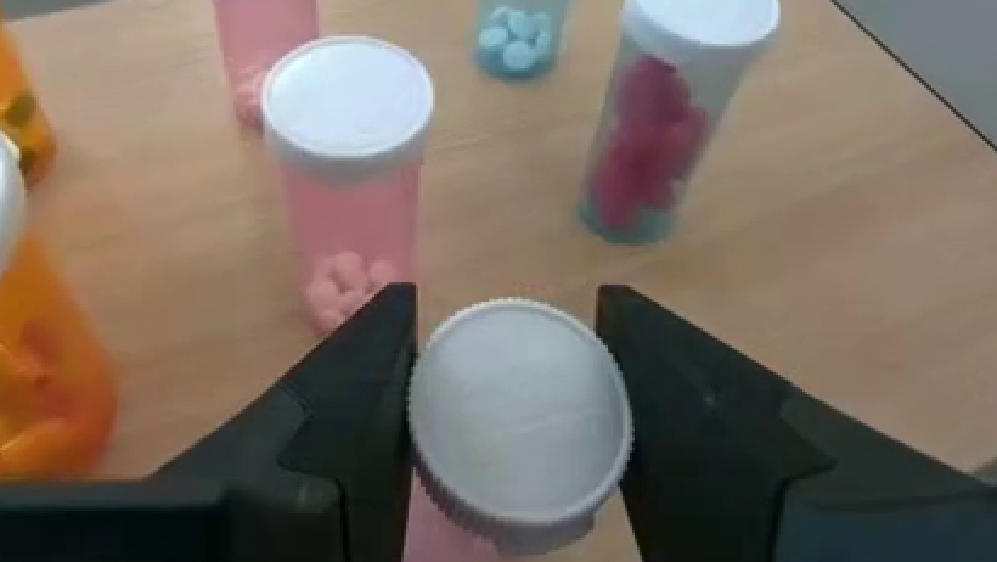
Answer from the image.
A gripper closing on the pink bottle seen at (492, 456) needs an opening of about 0.024 m.
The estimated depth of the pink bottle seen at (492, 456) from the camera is 0.083 m.
